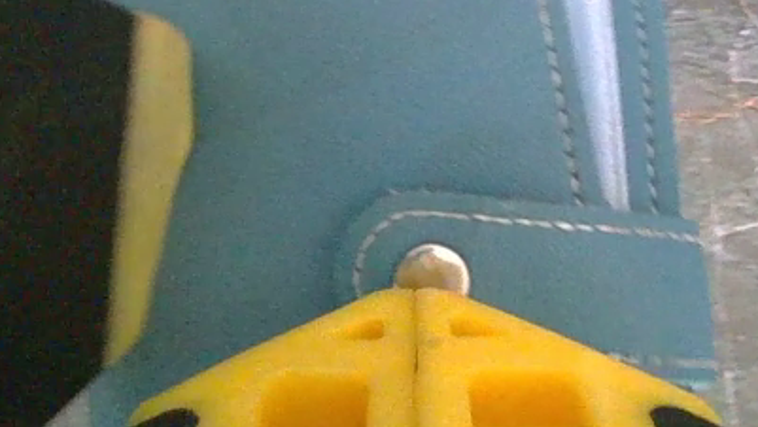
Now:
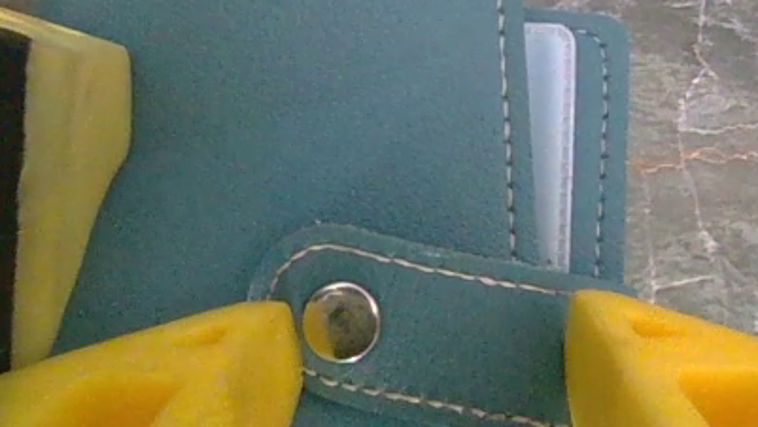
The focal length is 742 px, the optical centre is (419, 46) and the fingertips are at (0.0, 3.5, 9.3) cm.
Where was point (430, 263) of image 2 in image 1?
[507, 215]
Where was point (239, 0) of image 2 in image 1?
out of view
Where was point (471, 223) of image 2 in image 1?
[533, 171]
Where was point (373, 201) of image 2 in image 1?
[437, 159]
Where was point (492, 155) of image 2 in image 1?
[546, 105]
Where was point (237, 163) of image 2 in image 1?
[304, 136]
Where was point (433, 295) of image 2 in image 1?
[514, 243]
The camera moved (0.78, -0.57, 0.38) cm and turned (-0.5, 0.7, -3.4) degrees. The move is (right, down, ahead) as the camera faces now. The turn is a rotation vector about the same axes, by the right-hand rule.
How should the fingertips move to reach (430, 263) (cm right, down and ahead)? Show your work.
In image 1: (507, 215)
Lens distortion: small
Corrected for the turn = (507, 215) rotated by (0.5, -0.7, 3.4) degrees = (488, 213)
Parallax in x = 488 - 430 = 58 px
Pixels from centre = 488 - 419 = 69 px
Depth = (focal length * move right - pixels from centre * move ahead) / parallax = (742 * 0.78 - 69 * 0.38) / 58 = (578.76 - 26.22) / 58 = 552.54 / 58 = 9.5 cm
Right of the camera = (x - centre x) * depth / focal length = (430 - 419) * 9.5 / 742 = 0.1 cm
Down from the camera = (y - centre y) * depth / focal length = (263 - 46) * 9.5 / 742 = 2.8 cm
From the fingertips = (right, down, depth) - fingertips = (0.1, 2.8, 9.5) - (0.0, 3.5, 9.3) = (0.1, -0.7, 0.2) cm
Between the fingers? yes
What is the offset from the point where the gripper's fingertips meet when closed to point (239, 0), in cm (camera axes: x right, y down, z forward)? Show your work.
In image 1: out of view, so can't triangulate
Estimated depth ≈ 10.1 cm
Right of the camera = (x - centre x) * depth / focal length = (239 - 419) * 10.1 / 742 = -2.5 cm
Down from the camera = (y - centre y) * depth / focal length = (0 - 46) * 10.1 / 742 = -0.6 cm
From the fingertips = (right, down, depth) - fingertips = (-2.5, -0.6, 10.1) - (0.0, 3.5, 9.3) = (-2.5, -4.1, 0.8) cm
Between the fingers? no
